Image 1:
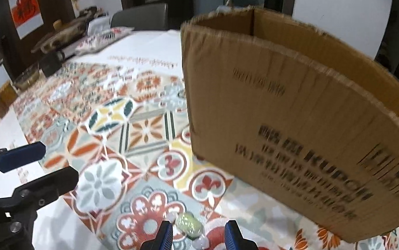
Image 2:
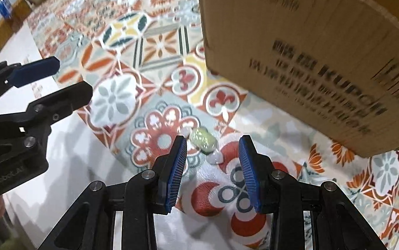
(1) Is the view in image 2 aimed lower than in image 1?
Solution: yes
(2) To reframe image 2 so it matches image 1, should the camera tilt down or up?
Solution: up
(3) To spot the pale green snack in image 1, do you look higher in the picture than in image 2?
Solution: no
